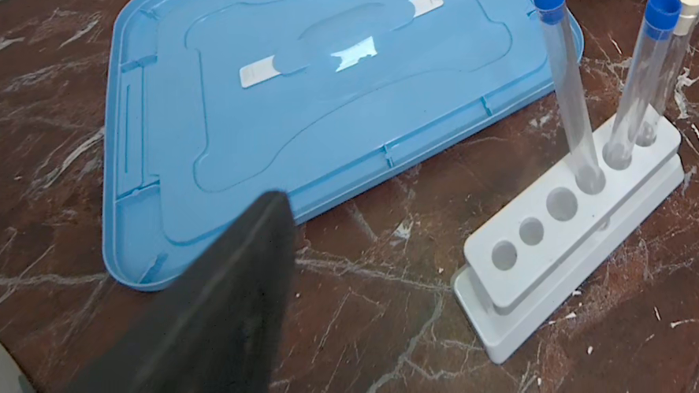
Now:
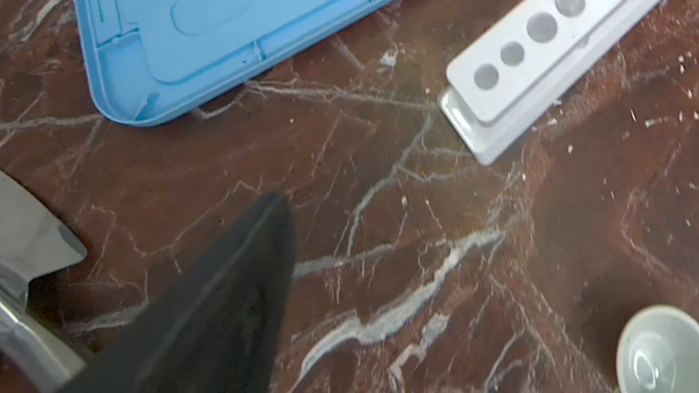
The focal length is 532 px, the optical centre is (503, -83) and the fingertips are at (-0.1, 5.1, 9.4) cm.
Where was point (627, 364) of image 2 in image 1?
out of view
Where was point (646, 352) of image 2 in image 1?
out of view
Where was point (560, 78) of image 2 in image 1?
[580, 263]
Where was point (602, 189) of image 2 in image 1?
out of view
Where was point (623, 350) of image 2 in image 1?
out of view
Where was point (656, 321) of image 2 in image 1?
out of view
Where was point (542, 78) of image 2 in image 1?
[561, 261]
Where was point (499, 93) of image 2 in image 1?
[516, 275]
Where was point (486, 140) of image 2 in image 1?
[501, 331]
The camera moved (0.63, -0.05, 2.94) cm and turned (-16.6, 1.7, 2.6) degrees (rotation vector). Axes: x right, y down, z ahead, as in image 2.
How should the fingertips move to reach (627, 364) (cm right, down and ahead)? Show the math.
In image 1: out of view, so can't triangulate
Estimated depth ≈ 23.2 cm
Right of the camera ≈ 5.4 cm
Down from the camera ≈ 18.3 cm
From the fingertips = (right, down, depth) − fingertips = (5.4, 18.3, 23.2) − (-0.1, 5.1, 9.4) = (5.5, 13.2, 13.8) cm
Is that point where the fingertips would close? no
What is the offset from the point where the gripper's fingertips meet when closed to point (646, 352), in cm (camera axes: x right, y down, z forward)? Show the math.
In image 1: out of view, so can't triangulate
Estimated depth ≈ 23.9 cm
Right of the camera ≈ 6.4 cm
Down from the camera ≈ 18.3 cm
From the fingertips = (right, down, depth) − fingertips = (6.4, 18.3, 23.9) − (-0.1, 5.1, 9.4) = (6.5, 13.2, 14.5) cm
Is that point where the fingertips would close? no
